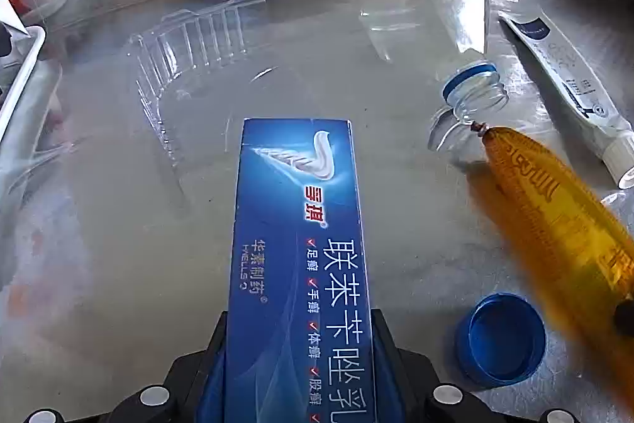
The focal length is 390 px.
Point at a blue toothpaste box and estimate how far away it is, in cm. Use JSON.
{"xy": [299, 381], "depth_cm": 9.2}
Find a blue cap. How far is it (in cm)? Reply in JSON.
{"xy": [501, 338], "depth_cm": 11.7}
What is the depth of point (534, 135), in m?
0.175
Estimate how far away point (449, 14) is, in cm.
15.5
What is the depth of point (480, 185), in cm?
15.9
